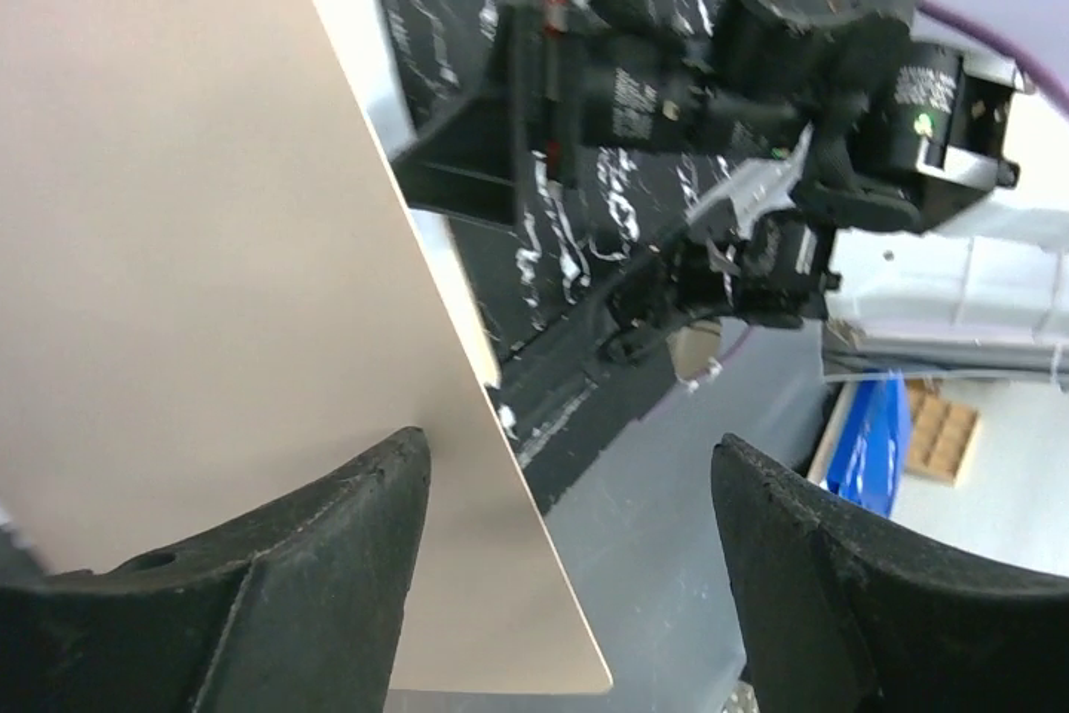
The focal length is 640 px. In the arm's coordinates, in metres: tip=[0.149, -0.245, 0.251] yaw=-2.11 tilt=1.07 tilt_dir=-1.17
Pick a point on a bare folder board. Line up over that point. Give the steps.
Bare folder board: pixel (207, 327)
Going straight down, the gripper lands at: (207, 368)
Gap right in the image ≈ -0.052 m
Gap up in the image ≈ 0.025 m
Image right, in the arm's axes = (cos(yaw), sin(yaw)) = (cos(-2.11), sin(-2.11)) = (-0.513, -0.858)
Image up, in the arm's axes = (-sin(yaw), cos(yaw)) = (0.858, -0.513)
Move = gap right * image right + gap up * image up = -0.052 * (-0.513, -0.858) + 0.025 * (0.858, -0.513) = (0.048, 0.032) m
New position = tip + move = (0.149, -0.245) + (0.048, 0.032) = (0.197, -0.213) m
Distance to move = sqrt(0.048^2 + 0.032^2) = 0.058 m
Lined up before the move (within 0.02 m)? 0.058 >= 0.02, so no
